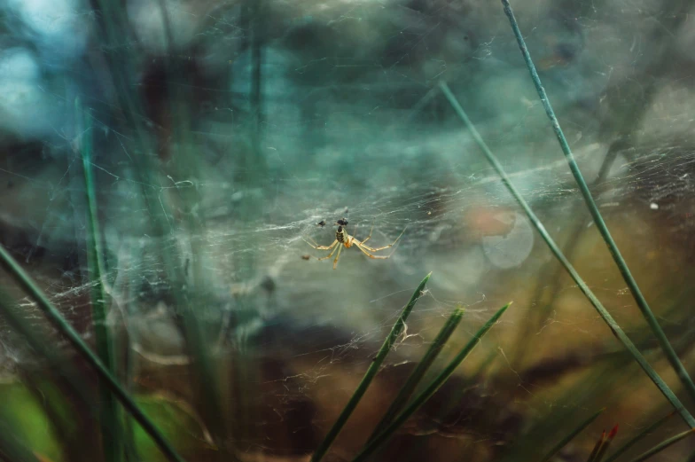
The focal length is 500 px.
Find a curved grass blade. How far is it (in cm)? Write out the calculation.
Position in the image: (368, 374)
Edge pixels: (315, 461), (430, 273)
Size in pixels = sqrt((430 - 315)**2 + (461 - 273)**2) = 220 px
Actual size ~ 3.6 cm
Depth = focal length * actual size / size in pixels = 500 * 3.6 / 220 = 8.2 cm
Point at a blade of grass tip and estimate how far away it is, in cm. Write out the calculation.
Position in the image: (419, 371)
Edge pixels: (370, 440), (462, 309)
Size in pixels = sqrt((462 - 370)**2 + (440 - 309)**2) = 160 px
Actual size ~ 2.7 cm
Depth = focal length * actual size / size in pixels = 500 * 2.7 / 160 = 8.4 cm
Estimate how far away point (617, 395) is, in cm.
12.6
